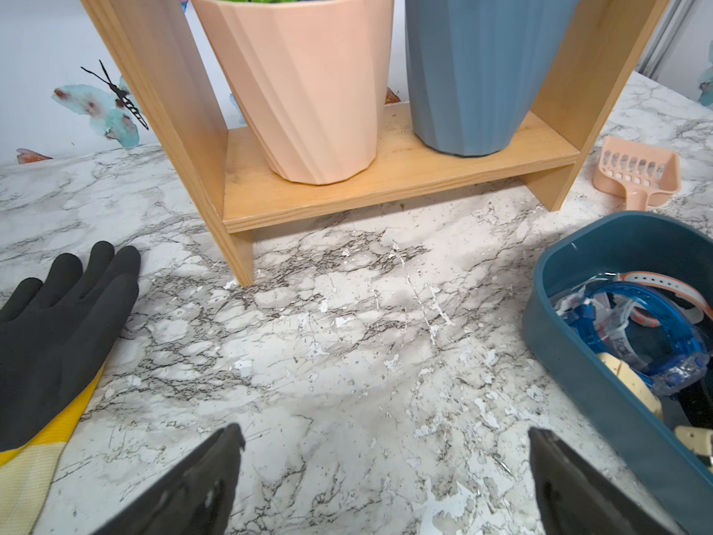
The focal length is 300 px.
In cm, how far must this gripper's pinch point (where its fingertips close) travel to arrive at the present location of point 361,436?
14.1

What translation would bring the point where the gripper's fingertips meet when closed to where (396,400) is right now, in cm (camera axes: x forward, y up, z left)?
(13.8, -4.6, -2.4)

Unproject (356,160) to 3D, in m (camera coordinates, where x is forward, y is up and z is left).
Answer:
(0.259, 0.085, -0.001)

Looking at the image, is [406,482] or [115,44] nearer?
[115,44]

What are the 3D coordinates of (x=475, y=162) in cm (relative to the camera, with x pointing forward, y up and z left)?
(27.9, 9.3, -11.4)

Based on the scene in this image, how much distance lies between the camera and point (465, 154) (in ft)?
0.903

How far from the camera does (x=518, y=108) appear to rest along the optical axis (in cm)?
24.5

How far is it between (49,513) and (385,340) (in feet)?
0.818

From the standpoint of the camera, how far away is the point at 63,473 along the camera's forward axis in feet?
0.744

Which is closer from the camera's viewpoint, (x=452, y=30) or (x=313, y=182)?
(x=452, y=30)

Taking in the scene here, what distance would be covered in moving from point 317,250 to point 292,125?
0.137 metres

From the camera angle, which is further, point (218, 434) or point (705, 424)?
point (705, 424)

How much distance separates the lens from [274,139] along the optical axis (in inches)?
9.32

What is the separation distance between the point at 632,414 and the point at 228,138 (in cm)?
39.7

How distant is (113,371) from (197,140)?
0.194 m

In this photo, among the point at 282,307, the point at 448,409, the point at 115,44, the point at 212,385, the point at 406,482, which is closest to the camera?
the point at 115,44

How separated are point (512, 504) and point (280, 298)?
238 mm

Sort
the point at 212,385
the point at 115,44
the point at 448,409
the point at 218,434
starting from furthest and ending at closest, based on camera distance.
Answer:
1. the point at 212,385
2. the point at 448,409
3. the point at 115,44
4. the point at 218,434

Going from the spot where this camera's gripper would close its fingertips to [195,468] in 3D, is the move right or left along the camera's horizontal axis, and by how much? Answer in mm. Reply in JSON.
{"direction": "left", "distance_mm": 49}

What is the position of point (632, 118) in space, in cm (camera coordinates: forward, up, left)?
(45.0, 22.6, -44.6)

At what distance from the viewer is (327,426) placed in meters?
0.225

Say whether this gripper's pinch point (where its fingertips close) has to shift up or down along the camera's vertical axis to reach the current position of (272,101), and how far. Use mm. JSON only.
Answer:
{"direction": "up", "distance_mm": 155}

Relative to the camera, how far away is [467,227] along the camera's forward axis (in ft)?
1.097

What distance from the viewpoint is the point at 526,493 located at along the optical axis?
187 mm

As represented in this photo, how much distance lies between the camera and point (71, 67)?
429 millimetres

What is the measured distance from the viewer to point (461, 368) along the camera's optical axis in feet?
0.790

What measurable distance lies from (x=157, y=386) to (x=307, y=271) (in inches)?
6.02
